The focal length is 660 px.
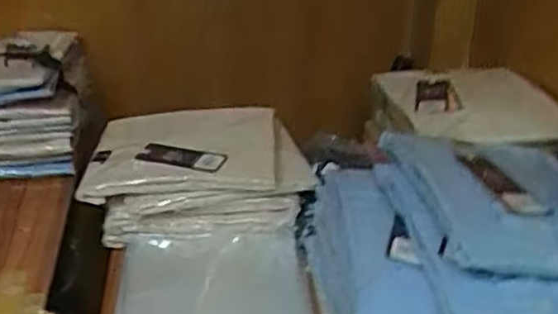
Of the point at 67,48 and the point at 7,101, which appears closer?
the point at 7,101

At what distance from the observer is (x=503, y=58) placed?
4.039 ft

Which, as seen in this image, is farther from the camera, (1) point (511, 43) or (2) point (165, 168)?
(1) point (511, 43)

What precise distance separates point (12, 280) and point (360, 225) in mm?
449

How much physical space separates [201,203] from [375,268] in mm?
312

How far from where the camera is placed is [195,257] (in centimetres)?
81.4

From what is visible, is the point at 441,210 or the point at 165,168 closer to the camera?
the point at 441,210

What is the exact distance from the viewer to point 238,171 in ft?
3.035

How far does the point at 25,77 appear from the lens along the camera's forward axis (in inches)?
38.78

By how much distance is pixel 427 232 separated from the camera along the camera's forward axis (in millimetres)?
648

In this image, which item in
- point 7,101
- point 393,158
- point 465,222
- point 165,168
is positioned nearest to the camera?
point 465,222

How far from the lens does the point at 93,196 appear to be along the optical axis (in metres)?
0.854

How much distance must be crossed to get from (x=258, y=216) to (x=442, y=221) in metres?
0.309

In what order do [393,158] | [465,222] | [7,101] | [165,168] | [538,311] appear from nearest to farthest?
[538,311], [465,222], [393,158], [165,168], [7,101]

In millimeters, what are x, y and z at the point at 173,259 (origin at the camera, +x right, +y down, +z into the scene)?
(-132, 128, 816)

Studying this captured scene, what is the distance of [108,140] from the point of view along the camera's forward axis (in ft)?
3.164

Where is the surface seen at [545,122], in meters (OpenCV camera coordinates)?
(0.372, -0.048, 0.926)

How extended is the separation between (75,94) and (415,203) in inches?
25.09

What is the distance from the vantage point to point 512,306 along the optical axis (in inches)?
22.74

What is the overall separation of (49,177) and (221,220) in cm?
32.2

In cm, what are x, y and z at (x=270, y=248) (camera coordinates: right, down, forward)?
(-1.1, 11.7, 83.9)

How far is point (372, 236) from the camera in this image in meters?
0.673

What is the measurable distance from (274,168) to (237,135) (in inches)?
3.28
